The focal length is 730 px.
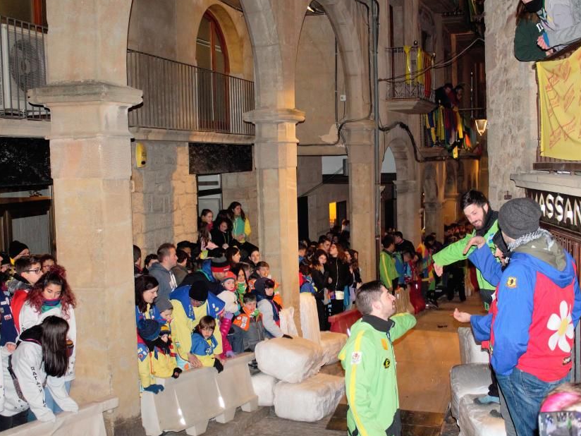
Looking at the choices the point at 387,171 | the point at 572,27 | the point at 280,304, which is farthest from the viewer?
the point at 387,171

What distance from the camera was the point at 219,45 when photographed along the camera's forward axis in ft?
56.4

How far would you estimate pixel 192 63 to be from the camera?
15.1 metres

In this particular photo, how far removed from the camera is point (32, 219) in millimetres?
12619

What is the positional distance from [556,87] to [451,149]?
18.1 meters

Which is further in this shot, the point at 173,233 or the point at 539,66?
the point at 173,233

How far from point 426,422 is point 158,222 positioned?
731 centimetres

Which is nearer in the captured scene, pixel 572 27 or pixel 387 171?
pixel 572 27

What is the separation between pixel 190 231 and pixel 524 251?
11.2 metres

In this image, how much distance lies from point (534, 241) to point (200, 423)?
5074 mm

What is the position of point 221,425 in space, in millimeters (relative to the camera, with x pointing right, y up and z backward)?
(-808, -2435, -8590)

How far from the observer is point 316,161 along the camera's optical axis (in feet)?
73.8

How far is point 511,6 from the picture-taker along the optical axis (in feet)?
28.5

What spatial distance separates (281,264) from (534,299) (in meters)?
7.96

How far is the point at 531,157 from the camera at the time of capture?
322 inches

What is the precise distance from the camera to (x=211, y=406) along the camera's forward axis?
8427mm

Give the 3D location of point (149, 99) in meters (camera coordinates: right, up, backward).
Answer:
(-2.56, 2.15, -13.21)

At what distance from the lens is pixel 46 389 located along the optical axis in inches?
273

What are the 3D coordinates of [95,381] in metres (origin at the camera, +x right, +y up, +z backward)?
(-2.01, -1.68, -7.56)

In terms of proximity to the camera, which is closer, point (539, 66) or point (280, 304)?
point (539, 66)

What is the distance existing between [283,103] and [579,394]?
31.5ft

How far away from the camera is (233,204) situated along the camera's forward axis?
51.1 ft

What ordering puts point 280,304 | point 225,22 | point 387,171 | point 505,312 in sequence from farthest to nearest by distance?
point 387,171
point 225,22
point 280,304
point 505,312
